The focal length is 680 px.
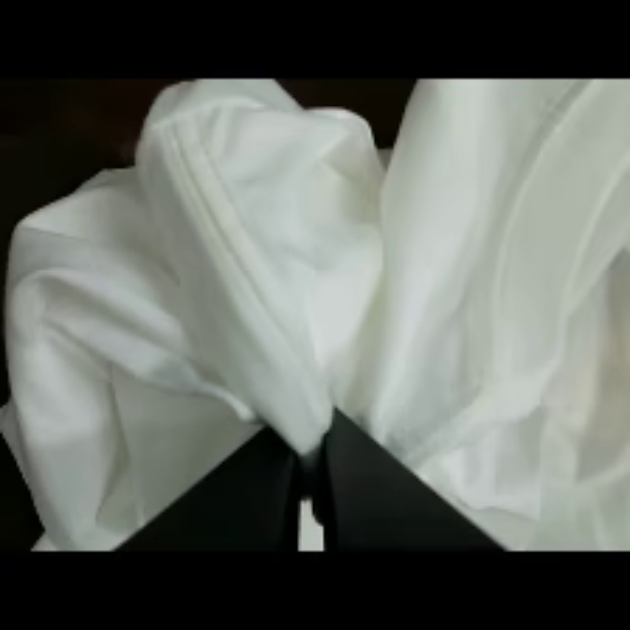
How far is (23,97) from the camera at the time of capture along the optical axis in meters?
0.184

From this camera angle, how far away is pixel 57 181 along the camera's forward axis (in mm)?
196

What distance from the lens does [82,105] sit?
0.626 feet

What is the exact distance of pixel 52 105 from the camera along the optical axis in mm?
188

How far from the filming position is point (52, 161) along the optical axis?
0.194 meters

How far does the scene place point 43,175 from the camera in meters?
0.194

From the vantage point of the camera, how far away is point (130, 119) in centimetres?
19.7

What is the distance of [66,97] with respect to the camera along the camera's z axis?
188 millimetres
